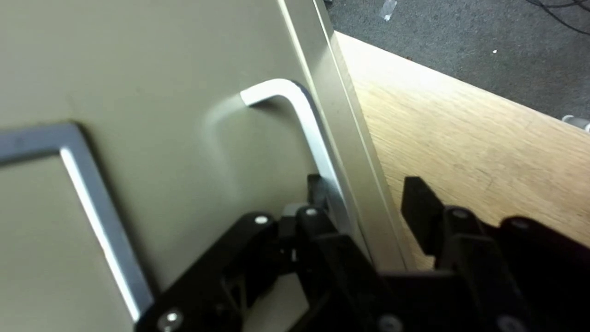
Q1. What's the depth of the silver handle at pixel 310,124 in this frame?
[a] 152 mm
[b] 97 mm
[c] 239 mm
A1. a

Q2. How far back from the lens is pixel 424,93?
[a] 55 mm
[b] 188 mm
[c] 102 mm
[d] 348 mm
A2. d

Q3. So how far is the silver handle at pixel 310,124 from pixel 29,283?
[a] 164 mm
[b] 74 mm
[c] 50 mm
[d] 110 mm
A3. d

Q4. Tell me if pixel 153,204 is nearer to the camera than 63 mm.
[a] Yes
[b] No
A4. b

Q5. what depth is pixel 296,271 at
[a] 352 mm
[b] 209 mm
[c] 125 mm
[d] 74 mm
A5. c

Q6. Distance of pixel 410,112 from camera < 900 mm?
[a] No
[b] Yes
A6. b

